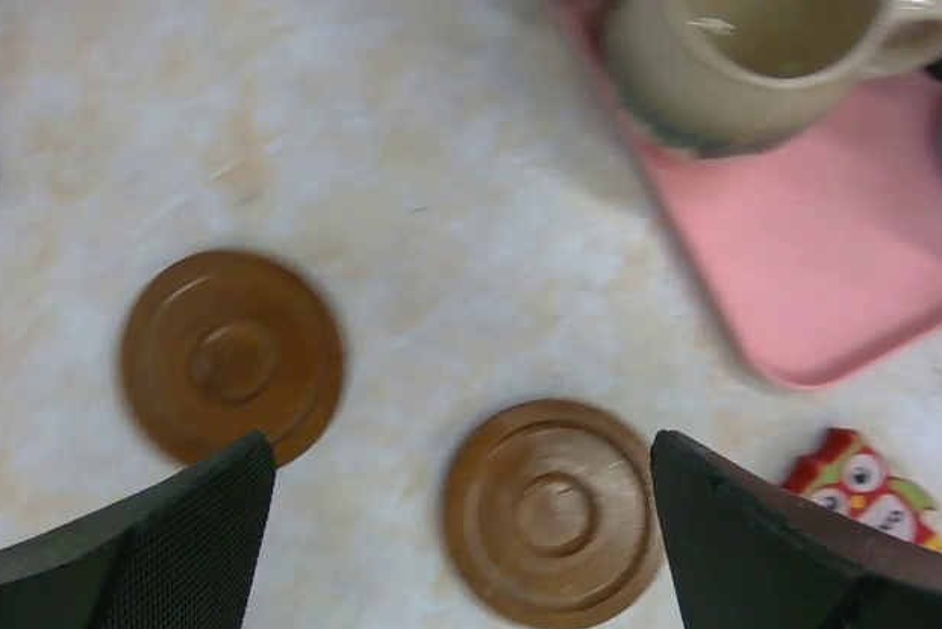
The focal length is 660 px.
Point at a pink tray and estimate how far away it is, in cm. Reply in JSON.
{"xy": [841, 203], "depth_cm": 31.8}
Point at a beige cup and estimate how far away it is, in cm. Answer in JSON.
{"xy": [730, 71], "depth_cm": 22.7}
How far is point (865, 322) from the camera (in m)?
0.316
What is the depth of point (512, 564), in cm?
30.8
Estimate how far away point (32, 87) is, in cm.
32.3
